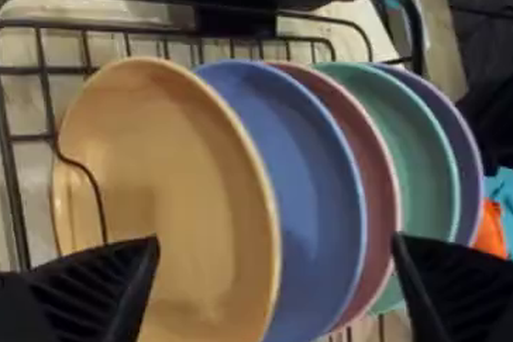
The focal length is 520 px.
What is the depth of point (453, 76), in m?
1.901
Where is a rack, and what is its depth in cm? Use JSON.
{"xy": [193, 47], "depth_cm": 38.3}
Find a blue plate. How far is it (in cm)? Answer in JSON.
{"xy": [293, 128], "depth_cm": 29.3}
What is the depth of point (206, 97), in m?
0.231
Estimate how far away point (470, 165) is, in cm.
32.3
